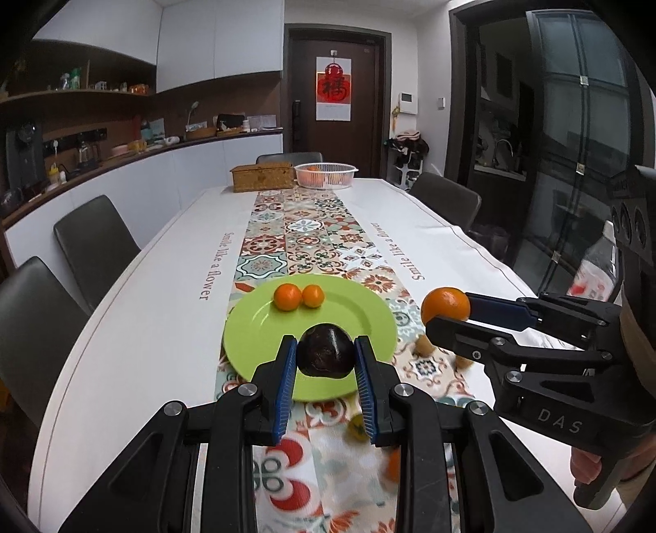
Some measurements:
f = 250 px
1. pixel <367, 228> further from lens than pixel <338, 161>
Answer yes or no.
no
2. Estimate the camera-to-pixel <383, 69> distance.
1.682m
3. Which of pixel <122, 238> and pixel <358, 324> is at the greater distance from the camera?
pixel <122, 238>
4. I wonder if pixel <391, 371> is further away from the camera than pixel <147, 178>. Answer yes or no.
no
